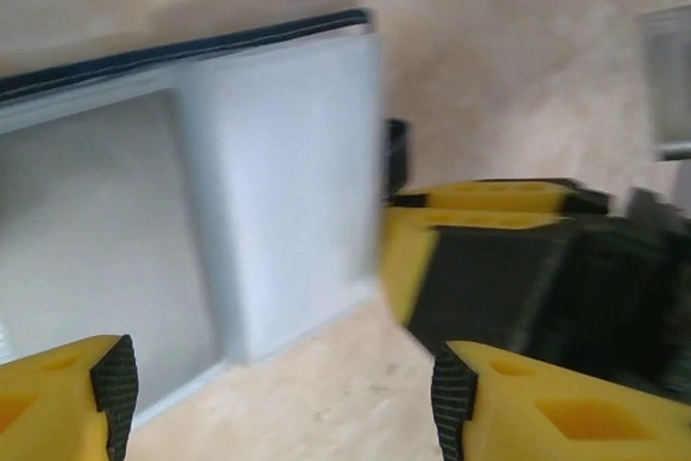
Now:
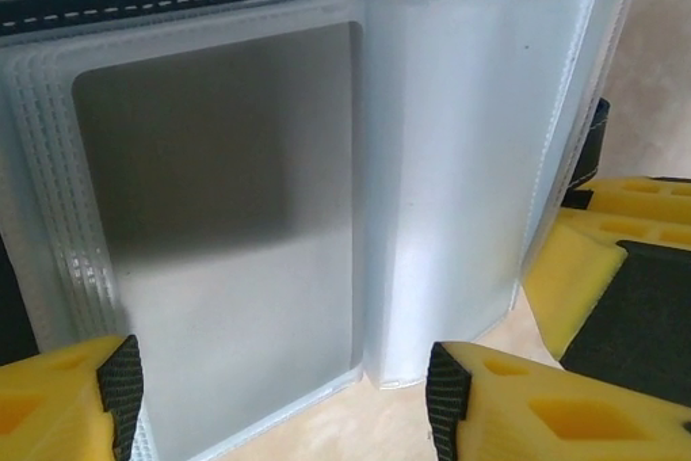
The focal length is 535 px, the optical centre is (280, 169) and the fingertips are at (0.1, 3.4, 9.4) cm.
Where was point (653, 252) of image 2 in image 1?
[457, 231]
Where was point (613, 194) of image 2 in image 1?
[446, 195]
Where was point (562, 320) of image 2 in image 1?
[403, 293]
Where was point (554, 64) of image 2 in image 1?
[350, 104]
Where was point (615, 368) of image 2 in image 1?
[444, 325]
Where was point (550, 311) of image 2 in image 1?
[395, 288]
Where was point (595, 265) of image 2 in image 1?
[416, 246]
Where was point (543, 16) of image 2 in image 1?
[330, 69]
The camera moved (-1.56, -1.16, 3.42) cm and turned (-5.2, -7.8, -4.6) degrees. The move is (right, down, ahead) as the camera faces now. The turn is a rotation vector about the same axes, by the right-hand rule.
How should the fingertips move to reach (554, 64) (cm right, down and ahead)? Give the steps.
In image 1: (350, 104)
Lens distortion: small
Corrected for the turn = (350, 104) rotated by (5.2, 7.8, 4.6) degrees = (435, 61)
Disparity in x = 435 - 554 = -119 px
Pixels from centre = 435 - 280 = 155 px
Depth = (focal length * move right - pixels from centre * move ahead) / disparity = (535 * (-1.56) - 155 * 3.42) / (-119) = (-834.6 - 530.1) / (-119) = -1364.7 / (-119) = 11.5 cm
Right of the camera = (x - centre x) * depth / focal length = (554 - 280) * 11.5 / 535 = 5.9 cm
Down from the camera = (y - centre y) * depth / focal length = (64 - 169) * 11.5 / 535 = -2.3 cm
Offset = (right, down, depth) - fingertips = (5.9, -2.3, 11.5) - (0.1, 3.4, 9.4) = (5.8, -5.7, 2.1) cm
Is that point where the fingertips would close? no
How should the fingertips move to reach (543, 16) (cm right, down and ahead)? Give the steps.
In image 1: (330, 69)
Lens distortion: small
Corrected for the turn = (330, 69) rotated by (5.2, 7.8, 4.6) degrees = (417, 22)
Disparity in x = 417 - 543 = -126 px
Pixels from centre = 417 - 280 = 137 px
Depth = (focal length * move right - pixels from centre * move ahead) / disparity = (535 * (-1.56) - 137 * 3.42) / (-126) = (-834.6 - 468.54) / (-126) = -1303.14 / (-126) = 10.3 cm
Right of the camera = (x - centre x) * depth / focal length = (543 - 280) * 10.3 / 535 = 5.1 cm
Down from the camera = (y - centre y) * depth / focal length = (16 - 169) * 10.3 / 535 = -2.9 cm
Offset = (right, down, depth) - fingertips = (5.1, -2.9, 10.3) - (0.1, 3.4, 9.4) = (5.0, -6.3, 0.9) cm
Is that point where the fingertips would close? no
